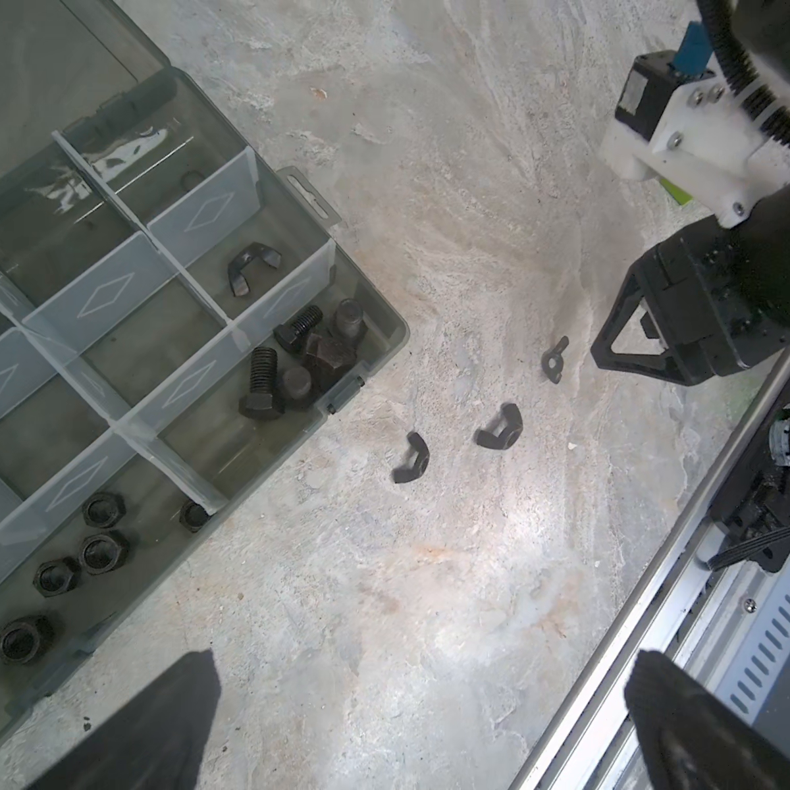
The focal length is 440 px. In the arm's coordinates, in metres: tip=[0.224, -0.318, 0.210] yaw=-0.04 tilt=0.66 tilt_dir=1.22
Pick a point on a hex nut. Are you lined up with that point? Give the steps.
Hex nut: at (56, 577)
Going straight down, the gripper lands at: (356, 546)
Gap right in the image ≈ -0.166 m
Gap up in the image ≈ -0.011 m
Image right, in the arm's axes = (cos(yaw), sin(yaw)) = (cos(-0.04), sin(-0.04)) = (0.999, -0.040)
Image up, in the arm's axes = (-sin(yaw), cos(yaw)) = (0.040, 0.999)
Move = gap right × image right + gap up × image up = -0.166 × (0.999, -0.040) + (-0.011) × (0.040, 0.999) = (-0.166, -0.004) m
New position = tip + move = (0.224, -0.318) + (-0.166, -0.004) = (0.058, -0.322) m
Length of the move = √((-0.166)² + (-0.004)²) = 0.166 m
Lined up (within 0.02 m)? 0.166 ≥ 0.02, so no
